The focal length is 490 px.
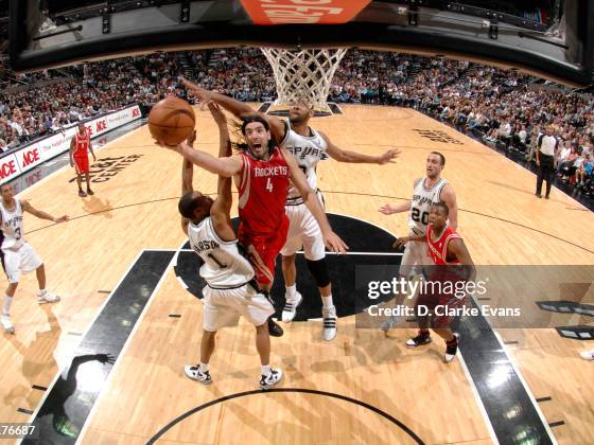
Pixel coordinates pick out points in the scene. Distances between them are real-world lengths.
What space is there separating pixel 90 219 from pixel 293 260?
468cm

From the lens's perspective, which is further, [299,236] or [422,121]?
[422,121]

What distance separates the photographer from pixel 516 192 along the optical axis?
34.1ft

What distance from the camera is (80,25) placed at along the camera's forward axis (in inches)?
76.6

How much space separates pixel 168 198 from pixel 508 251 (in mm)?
6133

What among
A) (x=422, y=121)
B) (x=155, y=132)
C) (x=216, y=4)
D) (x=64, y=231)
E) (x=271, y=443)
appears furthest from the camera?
(x=422, y=121)

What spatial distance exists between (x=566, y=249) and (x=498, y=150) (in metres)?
7.76

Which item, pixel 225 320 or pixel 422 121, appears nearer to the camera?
pixel 225 320

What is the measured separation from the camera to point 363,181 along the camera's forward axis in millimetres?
10727

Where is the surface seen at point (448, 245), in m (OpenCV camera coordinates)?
(1.26, 0.19, 4.09)

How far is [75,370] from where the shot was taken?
4.52m

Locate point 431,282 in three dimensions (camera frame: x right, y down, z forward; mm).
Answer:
(1175, 525, 4301)

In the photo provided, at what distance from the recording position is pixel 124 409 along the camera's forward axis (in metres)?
4.06

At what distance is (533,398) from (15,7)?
15.0ft

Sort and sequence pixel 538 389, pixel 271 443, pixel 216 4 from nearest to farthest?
pixel 216 4
pixel 271 443
pixel 538 389

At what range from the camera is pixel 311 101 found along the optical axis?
12.5m

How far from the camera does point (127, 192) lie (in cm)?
987

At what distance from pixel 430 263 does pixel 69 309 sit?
13.1 feet

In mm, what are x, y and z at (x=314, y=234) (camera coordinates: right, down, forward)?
(169, 118, 4754)

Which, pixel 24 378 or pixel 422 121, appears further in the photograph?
pixel 422 121

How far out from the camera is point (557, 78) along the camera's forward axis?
1881 mm

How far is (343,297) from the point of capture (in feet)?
19.0

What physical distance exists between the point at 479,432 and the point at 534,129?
12043 mm
